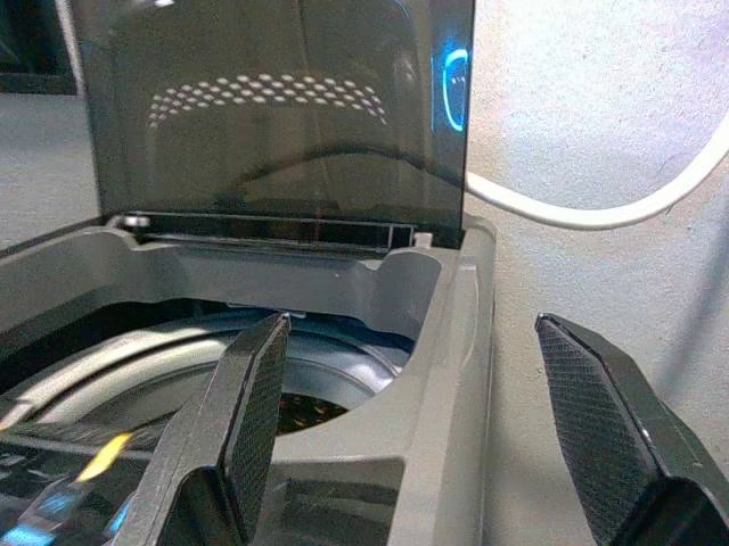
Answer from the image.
### Please tell me the depth of pixel column 40, row 336 as seen from the camera. In millimetres, please. No need to be exact.
475 millimeters

### Is pixel column 229, row 399 more distant from the camera than 36 millimeters? True or false?
true

### How far into the scene is pixel column 119, row 64, counting from the camera in millimetres? No need to be exact.
494 millimeters

### What's the length of the vector from pixel column 411, row 108 to pixel column 681, row 462 in millimetres? No need to be exact.
388 millimeters

### Distance, pixel column 119, row 64 to pixel column 169, row 362 in millimetres? No need to be exact.
339 millimeters

### Report the depth value at pixel column 169, row 362. In millimetres, please. No need to be exact.
551 millimeters

### When you look at this picture and think about how far things are from the camera, which would you say is nearer, pixel column 681, row 462 or pixel column 59, row 238?
pixel column 681, row 462

